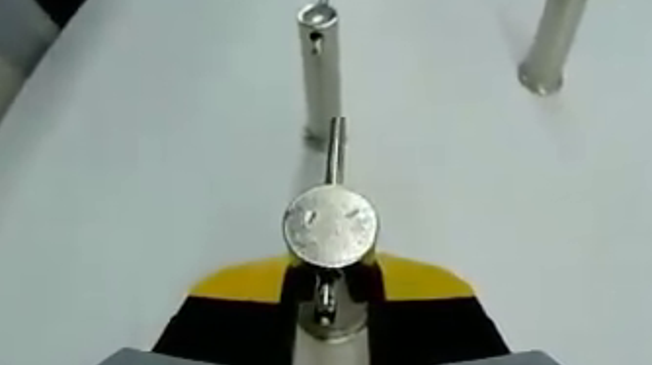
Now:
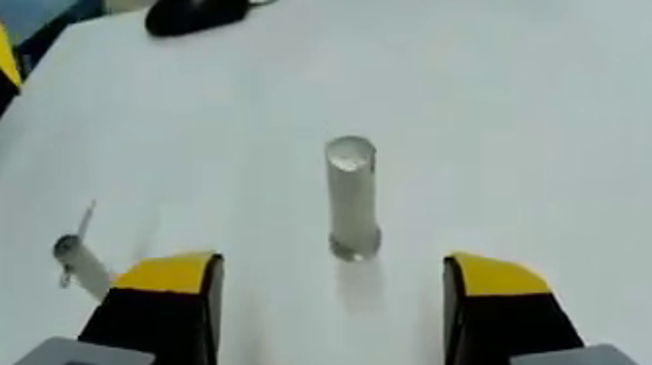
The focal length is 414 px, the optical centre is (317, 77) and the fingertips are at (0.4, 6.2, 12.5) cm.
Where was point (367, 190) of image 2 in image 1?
[571, 18]
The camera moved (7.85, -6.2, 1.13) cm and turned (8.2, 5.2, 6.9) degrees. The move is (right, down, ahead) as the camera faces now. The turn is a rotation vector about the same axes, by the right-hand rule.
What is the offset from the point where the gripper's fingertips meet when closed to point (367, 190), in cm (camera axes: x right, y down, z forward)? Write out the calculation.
Match in image 1: (571, 18)
Lens distortion: too large to triangulate
Estimated depth ~ 15.9 cm
Right of the camera ~ 2.0 cm
Down from the camera ~ 4.5 cm
From the fingertips = (right, down, depth) - fingertips = (2.0, 4.5, 15.9) - (0.4, 6.2, 12.5) = (1.6, -1.7, 3.4) cm
Would the fingertips close on that exact spot? no
